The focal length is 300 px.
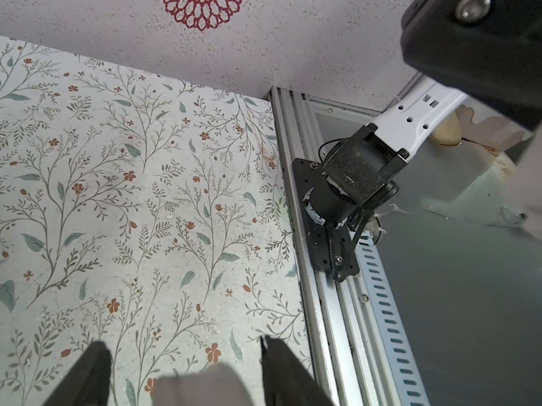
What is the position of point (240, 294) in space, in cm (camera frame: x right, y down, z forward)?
(-4.2, 10.8, 39.2)

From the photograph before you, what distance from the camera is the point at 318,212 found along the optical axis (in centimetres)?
50.0

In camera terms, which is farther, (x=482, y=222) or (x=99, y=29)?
(x=482, y=222)

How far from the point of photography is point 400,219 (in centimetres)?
60.0

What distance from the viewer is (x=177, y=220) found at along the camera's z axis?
408 mm

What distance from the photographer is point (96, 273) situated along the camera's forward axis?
32.5cm

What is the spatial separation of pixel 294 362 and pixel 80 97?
0.53 meters

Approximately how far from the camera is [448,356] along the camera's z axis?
1.580 feet

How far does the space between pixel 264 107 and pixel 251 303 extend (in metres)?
0.38

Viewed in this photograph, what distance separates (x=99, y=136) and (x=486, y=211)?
2.395 ft

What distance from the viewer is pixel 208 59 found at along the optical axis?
628 mm

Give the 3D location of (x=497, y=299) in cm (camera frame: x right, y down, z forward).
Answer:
(33.3, 13.6, 58.2)

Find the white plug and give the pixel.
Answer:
(204, 404)

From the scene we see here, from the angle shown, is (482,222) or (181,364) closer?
(181,364)

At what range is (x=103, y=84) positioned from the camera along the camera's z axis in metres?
0.48

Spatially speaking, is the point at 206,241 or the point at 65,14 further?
the point at 65,14

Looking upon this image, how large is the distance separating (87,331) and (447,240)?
0.58 meters

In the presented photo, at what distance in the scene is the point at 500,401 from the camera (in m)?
0.48
